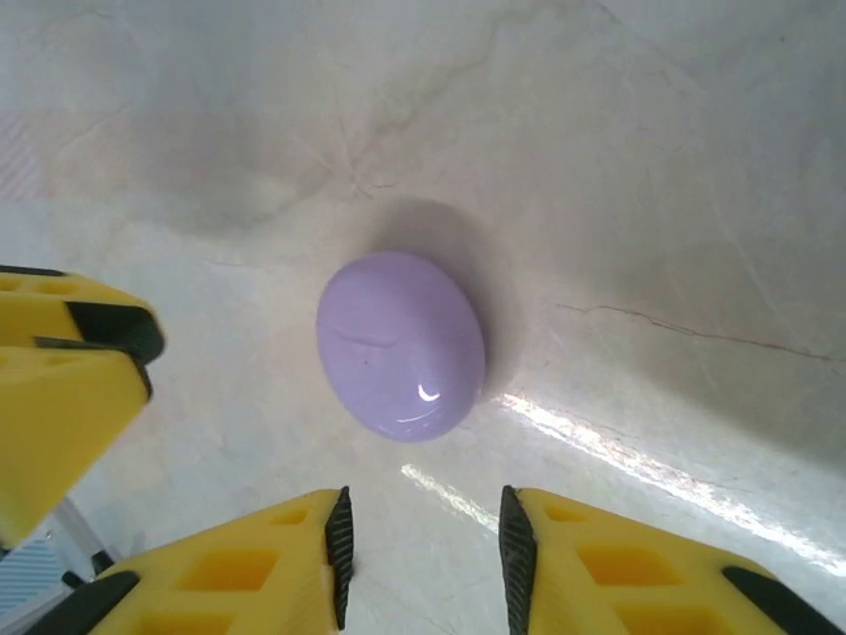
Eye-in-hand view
Which direction and how far sideways to align the fingertips with the case in centimeters?
left 0.5 cm
find the forward offset of the case from the fingertips along the approach axis
Give it in centimeters.
3.5 cm
How far vertically does the case sit from the gripper's forward line, in the gripper's own frame in centimeters?
up 1.4 cm
